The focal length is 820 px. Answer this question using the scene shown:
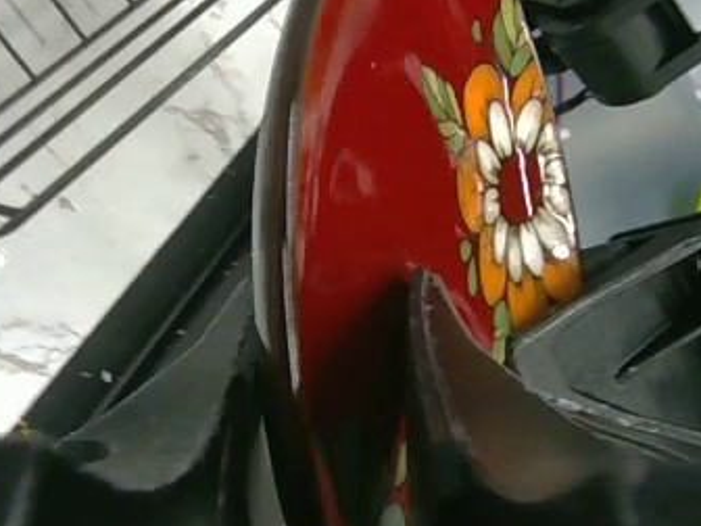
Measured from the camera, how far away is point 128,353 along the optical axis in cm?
38.7

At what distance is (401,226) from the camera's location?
0.475 ft

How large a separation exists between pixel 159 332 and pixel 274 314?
1.023 ft

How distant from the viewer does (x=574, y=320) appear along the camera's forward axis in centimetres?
20.8

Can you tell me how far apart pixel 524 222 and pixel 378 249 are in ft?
0.270

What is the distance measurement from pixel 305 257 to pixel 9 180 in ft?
0.911

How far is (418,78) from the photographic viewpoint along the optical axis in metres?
0.156

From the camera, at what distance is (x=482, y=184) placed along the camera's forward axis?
0.187 m

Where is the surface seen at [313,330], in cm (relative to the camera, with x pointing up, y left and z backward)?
(-0.9, 0.5, -10.7)

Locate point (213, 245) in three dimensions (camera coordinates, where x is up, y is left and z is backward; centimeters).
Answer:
(0.9, 6.9, -41.6)

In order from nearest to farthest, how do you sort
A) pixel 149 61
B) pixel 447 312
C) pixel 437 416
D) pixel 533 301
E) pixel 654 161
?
pixel 437 416 < pixel 447 312 < pixel 533 301 < pixel 149 61 < pixel 654 161

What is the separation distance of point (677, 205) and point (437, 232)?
0.669 meters

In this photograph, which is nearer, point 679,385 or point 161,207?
point 679,385

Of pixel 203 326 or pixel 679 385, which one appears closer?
pixel 679 385

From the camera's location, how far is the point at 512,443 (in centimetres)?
7.4

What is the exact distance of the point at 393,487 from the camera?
0.124 metres

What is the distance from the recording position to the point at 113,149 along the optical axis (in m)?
0.377

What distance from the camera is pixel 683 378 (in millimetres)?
229

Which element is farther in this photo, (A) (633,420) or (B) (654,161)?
(B) (654,161)

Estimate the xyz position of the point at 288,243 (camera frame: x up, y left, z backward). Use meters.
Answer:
(0.003, 0.007, -0.099)

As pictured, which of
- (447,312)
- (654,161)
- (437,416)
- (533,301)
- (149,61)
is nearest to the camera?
(437,416)

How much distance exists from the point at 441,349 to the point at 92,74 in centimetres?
31.1

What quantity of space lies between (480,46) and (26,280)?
0.243 meters
